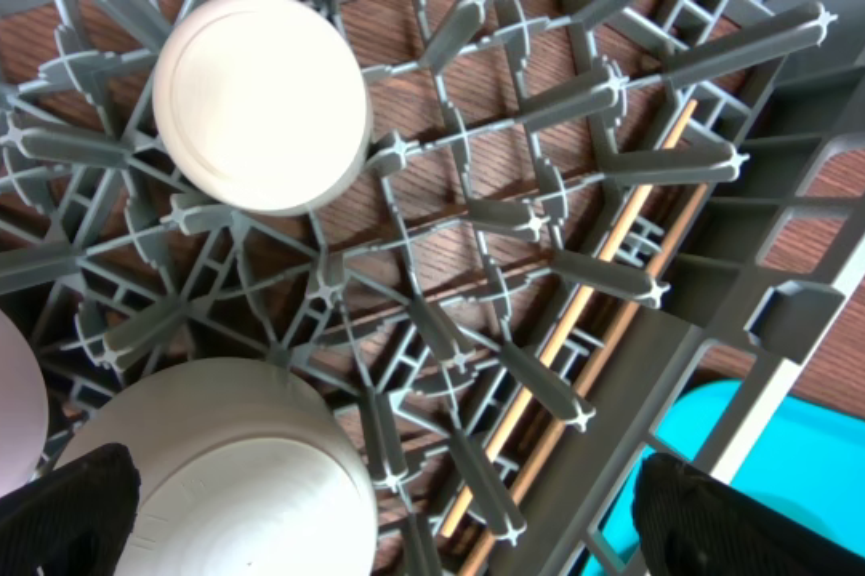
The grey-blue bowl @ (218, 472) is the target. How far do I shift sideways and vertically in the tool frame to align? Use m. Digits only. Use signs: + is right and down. -0.050, 0.047
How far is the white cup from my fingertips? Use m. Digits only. 0.098
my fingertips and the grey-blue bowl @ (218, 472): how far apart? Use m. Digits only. 0.082
